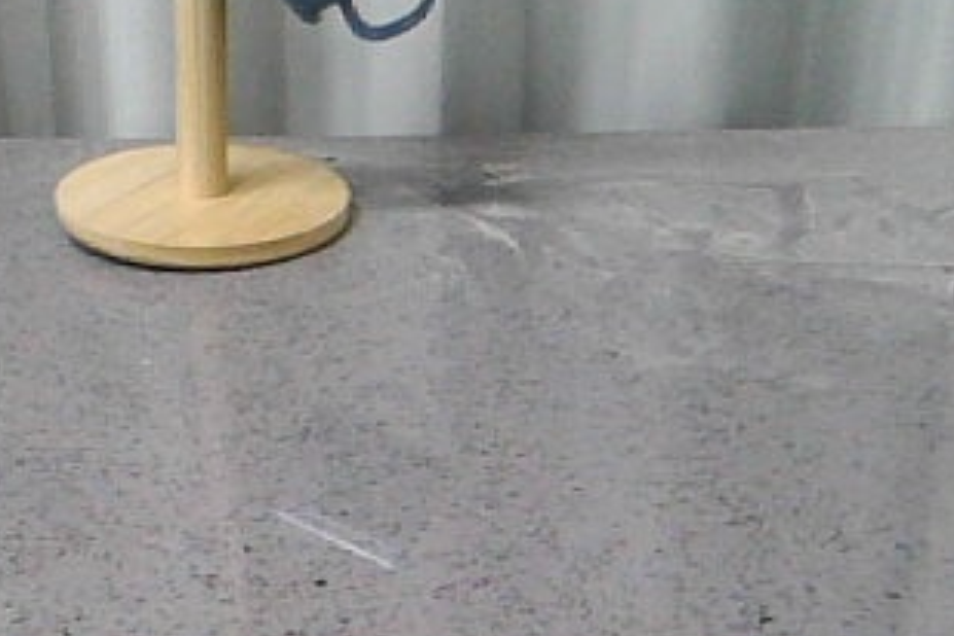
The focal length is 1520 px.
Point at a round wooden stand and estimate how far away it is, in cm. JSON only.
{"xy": [121, 202], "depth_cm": 64.7}
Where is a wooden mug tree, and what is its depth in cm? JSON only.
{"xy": [202, 199], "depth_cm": 64.9}
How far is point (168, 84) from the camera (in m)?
0.77
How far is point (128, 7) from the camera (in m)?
0.76
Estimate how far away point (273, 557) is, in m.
0.42
